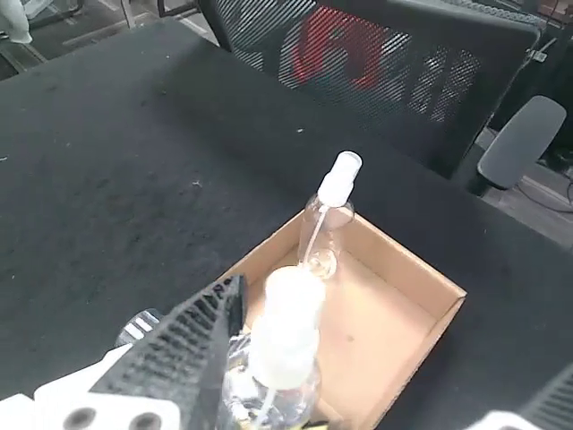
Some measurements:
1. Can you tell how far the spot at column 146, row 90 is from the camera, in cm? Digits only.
52.2
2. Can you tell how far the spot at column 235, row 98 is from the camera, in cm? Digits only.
51.9
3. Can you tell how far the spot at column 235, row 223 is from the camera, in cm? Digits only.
41.0
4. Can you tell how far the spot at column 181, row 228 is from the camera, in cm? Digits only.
40.4
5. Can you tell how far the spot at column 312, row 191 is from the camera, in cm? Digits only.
43.8
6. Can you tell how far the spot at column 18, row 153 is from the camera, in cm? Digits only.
45.3
